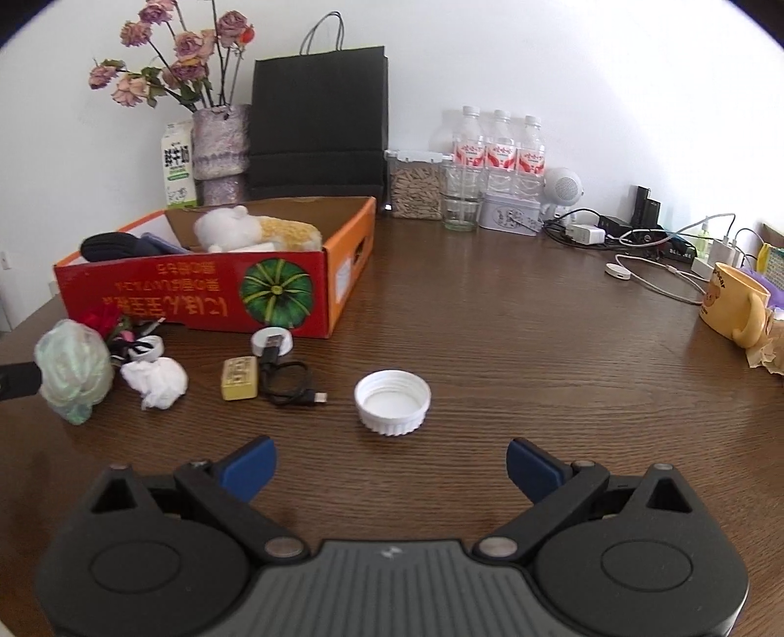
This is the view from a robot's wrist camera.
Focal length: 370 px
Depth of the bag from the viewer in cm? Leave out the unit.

54.4

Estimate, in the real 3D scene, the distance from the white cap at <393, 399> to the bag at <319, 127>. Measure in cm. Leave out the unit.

55.9

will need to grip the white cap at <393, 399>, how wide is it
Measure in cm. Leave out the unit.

4.1

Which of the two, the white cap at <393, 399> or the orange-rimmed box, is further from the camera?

orange-rimmed box

